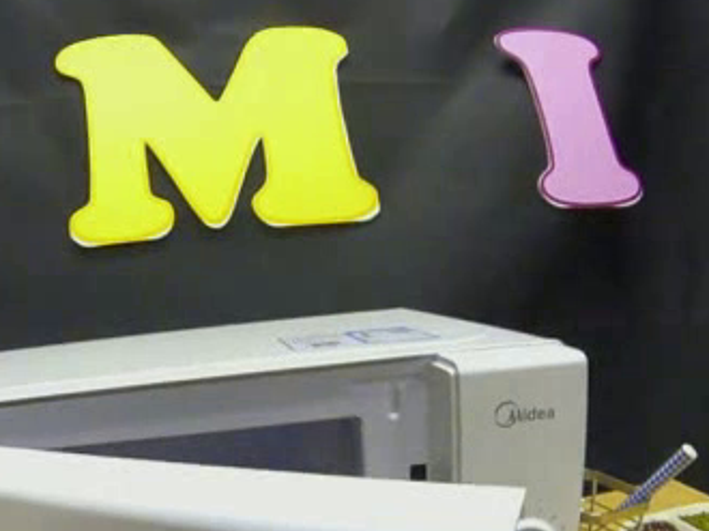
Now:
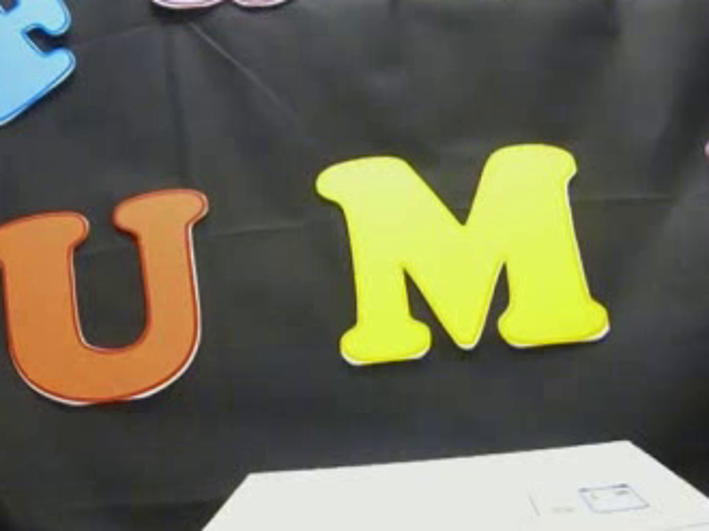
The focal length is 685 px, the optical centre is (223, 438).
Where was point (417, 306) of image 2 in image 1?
[160, 182]
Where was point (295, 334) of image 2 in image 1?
[19, 216]
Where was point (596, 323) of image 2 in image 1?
[364, 203]
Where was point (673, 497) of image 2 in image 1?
[469, 331]
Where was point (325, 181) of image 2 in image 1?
[65, 58]
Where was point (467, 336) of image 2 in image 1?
[215, 214]
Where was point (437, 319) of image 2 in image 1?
[181, 196]
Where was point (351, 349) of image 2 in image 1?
[82, 230]
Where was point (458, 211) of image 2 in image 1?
[212, 87]
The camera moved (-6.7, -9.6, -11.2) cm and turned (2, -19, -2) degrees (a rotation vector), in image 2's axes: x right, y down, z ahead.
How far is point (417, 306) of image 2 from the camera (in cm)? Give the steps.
Match in image 1: (160, 182)
Lens distortion: too large to triangulate
Estimated depth: about 78.6 cm
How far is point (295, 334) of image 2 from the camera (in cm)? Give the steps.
Match in image 1: (19, 216)
Lens distortion: too large to triangulate
Estimated depth: about 81.2 cm
